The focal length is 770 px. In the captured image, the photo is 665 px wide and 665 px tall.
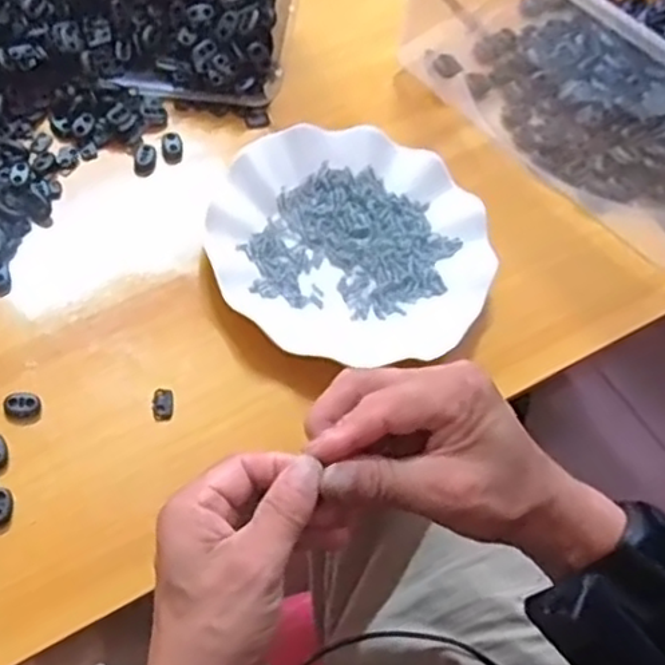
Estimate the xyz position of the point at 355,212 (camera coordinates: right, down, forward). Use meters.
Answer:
(0.010, -0.080, 0.554)

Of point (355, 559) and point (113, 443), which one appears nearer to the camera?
point (113, 443)

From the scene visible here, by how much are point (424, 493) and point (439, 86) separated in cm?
38.2

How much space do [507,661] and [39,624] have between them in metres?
0.279

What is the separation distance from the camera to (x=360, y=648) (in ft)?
1.700

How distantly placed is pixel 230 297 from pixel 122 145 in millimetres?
160

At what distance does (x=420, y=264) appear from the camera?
21.36 inches

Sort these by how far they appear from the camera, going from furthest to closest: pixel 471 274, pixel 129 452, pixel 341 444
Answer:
pixel 471 274 > pixel 129 452 > pixel 341 444

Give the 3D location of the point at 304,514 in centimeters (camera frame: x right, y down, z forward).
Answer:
(-1.4, 8.2, 34.6)

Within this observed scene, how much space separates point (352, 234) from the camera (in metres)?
0.546

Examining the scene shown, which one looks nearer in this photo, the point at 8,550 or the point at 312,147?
the point at 8,550

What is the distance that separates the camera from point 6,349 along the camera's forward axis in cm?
44.9

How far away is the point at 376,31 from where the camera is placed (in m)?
0.647

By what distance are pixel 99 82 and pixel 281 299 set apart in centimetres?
21.8

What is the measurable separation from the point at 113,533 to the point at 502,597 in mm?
242

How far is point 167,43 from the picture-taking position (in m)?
0.581

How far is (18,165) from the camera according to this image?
51.4 centimetres

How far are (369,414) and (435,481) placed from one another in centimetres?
4.1

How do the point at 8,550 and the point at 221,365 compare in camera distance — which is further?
the point at 221,365

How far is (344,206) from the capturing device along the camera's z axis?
1.816 ft

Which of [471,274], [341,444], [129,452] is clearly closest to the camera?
[341,444]

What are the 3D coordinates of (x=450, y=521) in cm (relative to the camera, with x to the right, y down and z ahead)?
(5.1, 8.8, 37.0)

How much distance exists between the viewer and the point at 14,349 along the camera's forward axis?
1.478ft
